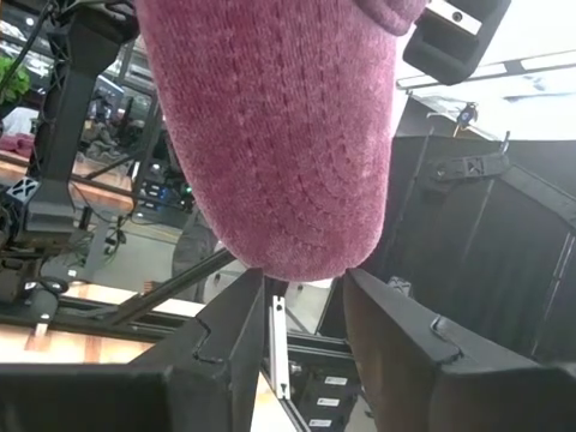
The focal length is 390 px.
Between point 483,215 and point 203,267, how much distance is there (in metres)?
1.981

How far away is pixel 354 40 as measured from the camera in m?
0.087

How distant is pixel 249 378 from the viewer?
7.6cm

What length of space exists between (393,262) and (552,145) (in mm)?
1140

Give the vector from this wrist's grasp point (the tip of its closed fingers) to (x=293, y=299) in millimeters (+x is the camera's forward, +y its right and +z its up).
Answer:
(3404, 39, -733)

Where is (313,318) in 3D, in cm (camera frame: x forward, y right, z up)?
(333.5, 21.7, -87.9)

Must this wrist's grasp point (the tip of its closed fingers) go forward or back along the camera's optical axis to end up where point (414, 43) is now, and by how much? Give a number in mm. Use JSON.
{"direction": "forward", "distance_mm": 118}

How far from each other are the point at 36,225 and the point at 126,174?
1664mm

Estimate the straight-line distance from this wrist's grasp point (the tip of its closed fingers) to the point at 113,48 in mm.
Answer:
492

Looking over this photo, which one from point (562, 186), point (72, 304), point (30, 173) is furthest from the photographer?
point (562, 186)

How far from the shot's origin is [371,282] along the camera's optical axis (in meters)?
0.095

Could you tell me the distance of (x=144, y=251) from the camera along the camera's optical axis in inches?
122.89

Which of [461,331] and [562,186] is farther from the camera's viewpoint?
[562,186]

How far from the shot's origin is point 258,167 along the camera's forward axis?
9.8cm

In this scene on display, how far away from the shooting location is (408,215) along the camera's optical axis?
8.731 ft

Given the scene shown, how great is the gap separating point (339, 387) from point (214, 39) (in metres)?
0.704

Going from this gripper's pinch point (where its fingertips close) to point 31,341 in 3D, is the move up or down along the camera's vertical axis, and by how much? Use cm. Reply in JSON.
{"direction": "down", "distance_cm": 13.3}

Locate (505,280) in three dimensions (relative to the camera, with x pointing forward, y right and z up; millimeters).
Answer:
(1937, 1065, -315)

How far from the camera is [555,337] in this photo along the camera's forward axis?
168.3cm

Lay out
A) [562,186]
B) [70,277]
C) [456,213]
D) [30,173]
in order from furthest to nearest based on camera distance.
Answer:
1. [456,213]
2. [562,186]
3. [70,277]
4. [30,173]

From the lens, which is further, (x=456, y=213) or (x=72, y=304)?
(x=456, y=213)

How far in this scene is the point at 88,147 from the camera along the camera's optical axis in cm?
223.7

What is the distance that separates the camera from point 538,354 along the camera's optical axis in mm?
1721

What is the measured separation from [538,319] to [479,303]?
297mm

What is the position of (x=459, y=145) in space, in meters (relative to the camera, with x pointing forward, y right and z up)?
(2.401, 1.035, 0.426)

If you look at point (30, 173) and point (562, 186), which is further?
point (562, 186)

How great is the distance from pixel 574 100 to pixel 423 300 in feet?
7.516
